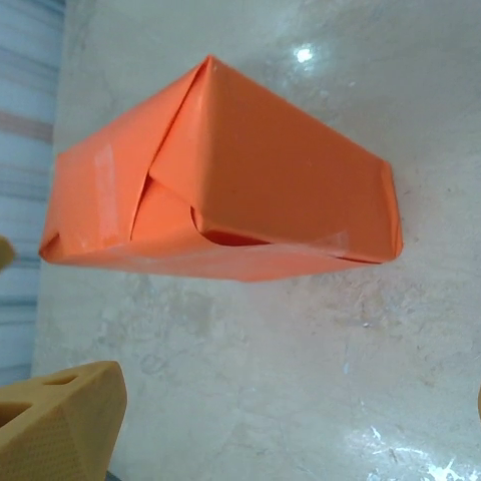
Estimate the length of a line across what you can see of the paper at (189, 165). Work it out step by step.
True size ≈ 20.1 cm
Endpoints: (58, 155), (393, 182)
Size in the image = √((393 - 58)² + (182 - 155)²) = 336 px
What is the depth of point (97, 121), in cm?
55.2
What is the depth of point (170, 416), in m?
0.389
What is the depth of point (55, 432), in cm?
7.1
